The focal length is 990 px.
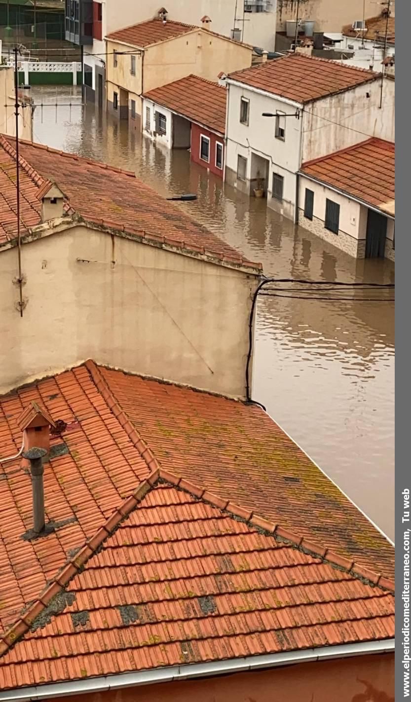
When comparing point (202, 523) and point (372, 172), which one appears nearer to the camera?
point (202, 523)

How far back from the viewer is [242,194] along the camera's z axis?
123 feet

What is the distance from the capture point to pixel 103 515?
10.4 meters

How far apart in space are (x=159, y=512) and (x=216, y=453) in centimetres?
226

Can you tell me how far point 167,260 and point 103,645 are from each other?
6097mm

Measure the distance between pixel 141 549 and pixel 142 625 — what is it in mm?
903

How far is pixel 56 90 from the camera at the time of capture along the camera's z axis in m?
58.1

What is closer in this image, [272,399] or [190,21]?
[272,399]

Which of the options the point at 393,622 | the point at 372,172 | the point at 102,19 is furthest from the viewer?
the point at 102,19

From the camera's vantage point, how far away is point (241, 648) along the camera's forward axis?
29.9ft

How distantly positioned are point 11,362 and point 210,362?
9.63 ft

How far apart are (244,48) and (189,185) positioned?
12.0 meters

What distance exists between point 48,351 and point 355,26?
48.8 metres

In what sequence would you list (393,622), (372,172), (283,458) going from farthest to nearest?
(372,172), (283,458), (393,622)

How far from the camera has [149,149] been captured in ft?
147

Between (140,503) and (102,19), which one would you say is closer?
(140,503)

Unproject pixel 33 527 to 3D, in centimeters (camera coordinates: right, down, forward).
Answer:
(-182, 188, 1047)

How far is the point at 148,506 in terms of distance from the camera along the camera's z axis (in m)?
10.4

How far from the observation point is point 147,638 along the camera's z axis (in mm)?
9102

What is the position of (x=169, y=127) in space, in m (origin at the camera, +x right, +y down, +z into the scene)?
(-1.62, -10.07, 44.34)

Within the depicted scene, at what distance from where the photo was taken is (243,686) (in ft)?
30.4

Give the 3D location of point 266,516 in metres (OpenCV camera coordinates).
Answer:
(0.66, 1.80, 10.68)

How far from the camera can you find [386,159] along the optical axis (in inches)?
1228
